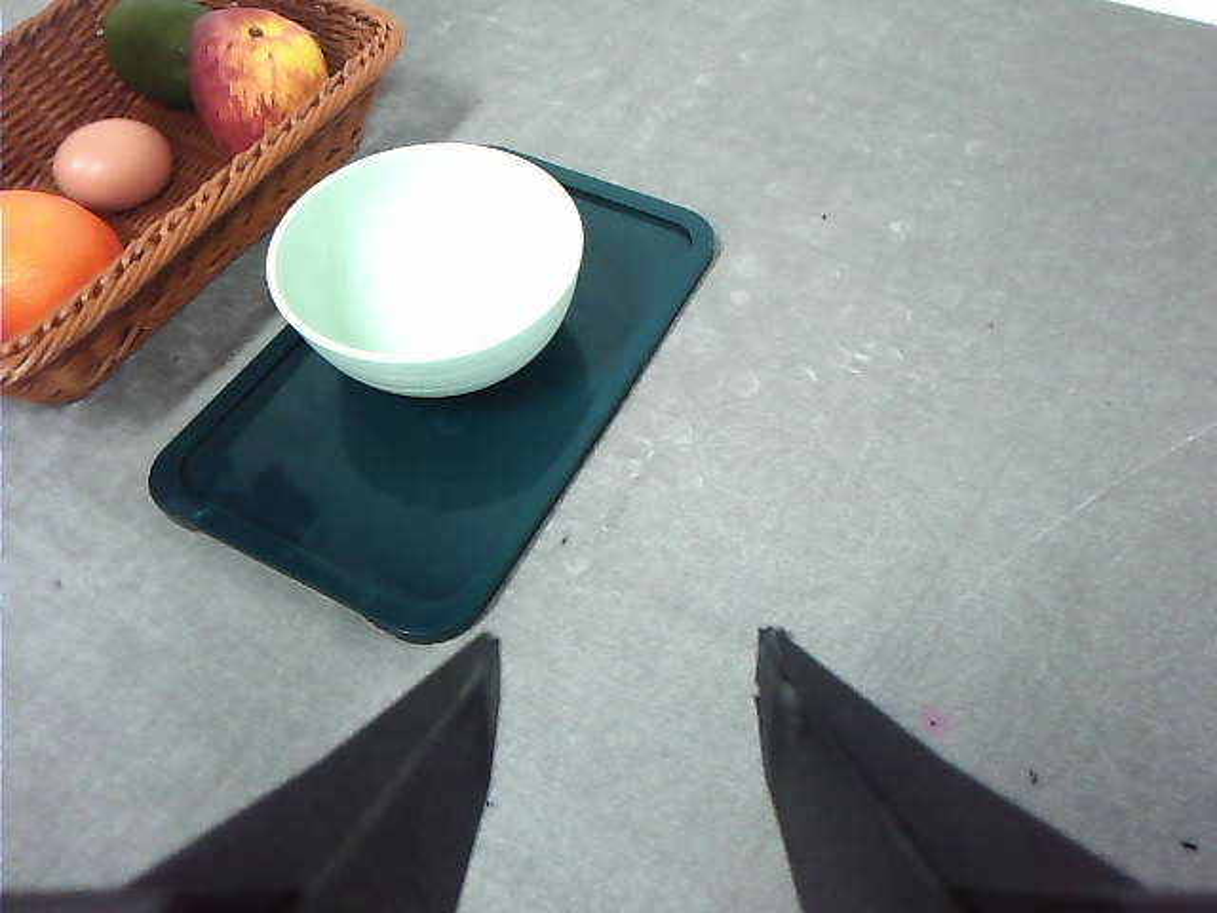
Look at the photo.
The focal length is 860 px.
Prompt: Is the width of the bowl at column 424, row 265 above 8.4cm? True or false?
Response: True.

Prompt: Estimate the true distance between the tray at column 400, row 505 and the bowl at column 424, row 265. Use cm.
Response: 12.6cm.

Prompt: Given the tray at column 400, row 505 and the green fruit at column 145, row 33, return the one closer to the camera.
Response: The tray.

